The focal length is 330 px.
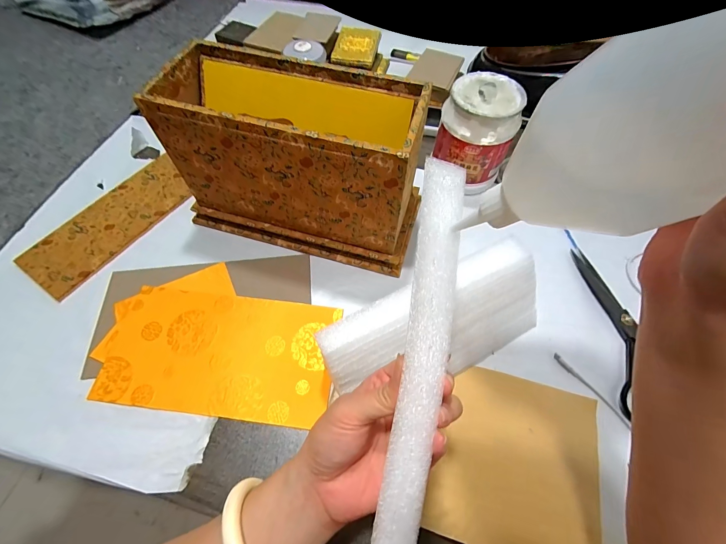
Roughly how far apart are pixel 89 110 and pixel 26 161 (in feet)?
0.48

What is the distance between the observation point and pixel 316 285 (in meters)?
0.46

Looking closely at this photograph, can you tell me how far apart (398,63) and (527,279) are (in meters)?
0.57

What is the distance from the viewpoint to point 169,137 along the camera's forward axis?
0.38m

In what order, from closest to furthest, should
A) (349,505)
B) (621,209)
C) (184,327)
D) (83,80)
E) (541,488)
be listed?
(621,209) < (349,505) < (541,488) < (184,327) < (83,80)

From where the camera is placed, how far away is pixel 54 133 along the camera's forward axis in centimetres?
58.6

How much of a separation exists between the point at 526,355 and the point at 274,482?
32.5 cm

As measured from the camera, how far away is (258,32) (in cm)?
67.5

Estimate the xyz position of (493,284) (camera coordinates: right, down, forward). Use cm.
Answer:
(14.8, 1.5, 37.5)

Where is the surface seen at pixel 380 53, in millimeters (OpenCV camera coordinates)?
(37, -473, 713)

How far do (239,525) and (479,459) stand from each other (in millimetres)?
247

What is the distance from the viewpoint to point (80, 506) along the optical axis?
90.2 centimetres

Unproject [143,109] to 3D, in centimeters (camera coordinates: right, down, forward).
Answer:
(-23.6, -17.5, 35.6)

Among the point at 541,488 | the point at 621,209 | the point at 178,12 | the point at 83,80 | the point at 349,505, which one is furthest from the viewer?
the point at 178,12

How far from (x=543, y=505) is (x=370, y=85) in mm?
491

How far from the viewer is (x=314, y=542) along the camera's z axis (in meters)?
0.22

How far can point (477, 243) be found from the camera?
39.2 centimetres

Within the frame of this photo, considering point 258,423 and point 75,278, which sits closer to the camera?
point 258,423

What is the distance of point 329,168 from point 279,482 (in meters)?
0.28

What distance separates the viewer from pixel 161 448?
1.192 feet

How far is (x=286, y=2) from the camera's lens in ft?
2.94

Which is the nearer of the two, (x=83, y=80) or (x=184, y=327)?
(x=184, y=327)

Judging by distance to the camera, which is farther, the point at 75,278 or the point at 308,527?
the point at 75,278
